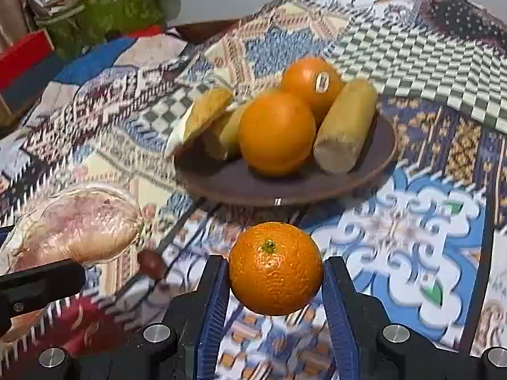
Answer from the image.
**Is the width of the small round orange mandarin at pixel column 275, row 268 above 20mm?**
yes

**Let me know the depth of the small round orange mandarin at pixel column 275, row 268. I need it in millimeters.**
Close to 109mm.

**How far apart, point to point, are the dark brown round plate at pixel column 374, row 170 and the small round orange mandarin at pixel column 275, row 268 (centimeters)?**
Just about 15.8cm.

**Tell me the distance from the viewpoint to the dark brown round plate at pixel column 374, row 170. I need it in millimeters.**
Depth: 245mm.

